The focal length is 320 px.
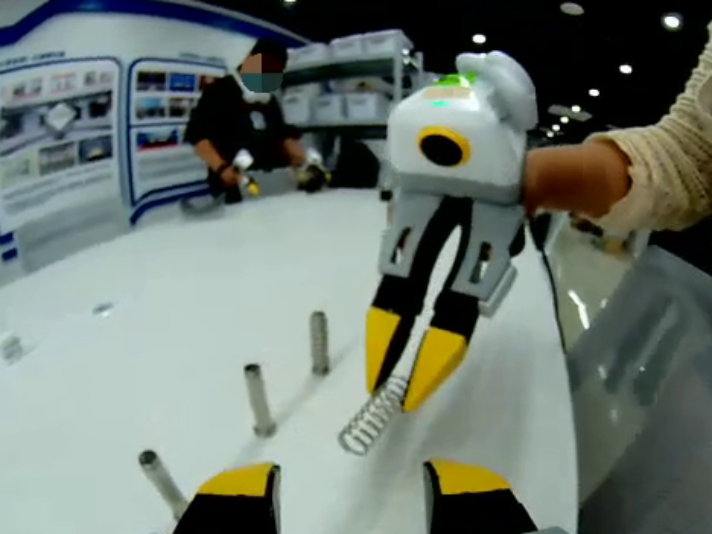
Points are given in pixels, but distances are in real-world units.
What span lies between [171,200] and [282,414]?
2418 millimetres

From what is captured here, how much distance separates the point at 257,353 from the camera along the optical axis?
11.64 inches

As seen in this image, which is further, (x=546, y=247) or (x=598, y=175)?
(x=546, y=247)

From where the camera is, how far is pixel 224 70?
7.334 feet

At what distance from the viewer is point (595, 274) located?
280.5cm

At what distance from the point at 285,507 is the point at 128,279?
52.7 centimetres

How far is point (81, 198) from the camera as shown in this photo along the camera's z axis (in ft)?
4.774

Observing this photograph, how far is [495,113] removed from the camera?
133 mm

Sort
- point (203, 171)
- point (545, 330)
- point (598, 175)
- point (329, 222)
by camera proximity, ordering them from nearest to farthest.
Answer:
point (598, 175)
point (545, 330)
point (329, 222)
point (203, 171)

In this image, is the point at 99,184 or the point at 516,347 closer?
the point at 516,347

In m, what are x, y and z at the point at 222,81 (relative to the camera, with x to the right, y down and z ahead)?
(-0.567, -0.845, 1.178)

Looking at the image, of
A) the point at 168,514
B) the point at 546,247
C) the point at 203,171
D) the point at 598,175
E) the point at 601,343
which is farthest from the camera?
the point at 203,171

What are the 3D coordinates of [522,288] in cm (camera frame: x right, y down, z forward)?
(27.1, 2.7, 47.8)

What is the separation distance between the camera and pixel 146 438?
0.179 m

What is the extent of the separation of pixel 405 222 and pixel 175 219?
1099mm

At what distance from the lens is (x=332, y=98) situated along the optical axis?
96.95 inches

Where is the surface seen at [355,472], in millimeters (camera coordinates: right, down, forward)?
(0, 128, 174)

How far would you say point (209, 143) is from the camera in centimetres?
120.9

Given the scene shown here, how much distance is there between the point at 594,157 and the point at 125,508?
1.416 ft

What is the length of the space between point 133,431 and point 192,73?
2.682 meters

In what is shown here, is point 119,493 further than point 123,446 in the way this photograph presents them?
No

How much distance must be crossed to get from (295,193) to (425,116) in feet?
5.049

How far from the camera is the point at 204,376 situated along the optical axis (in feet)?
0.845
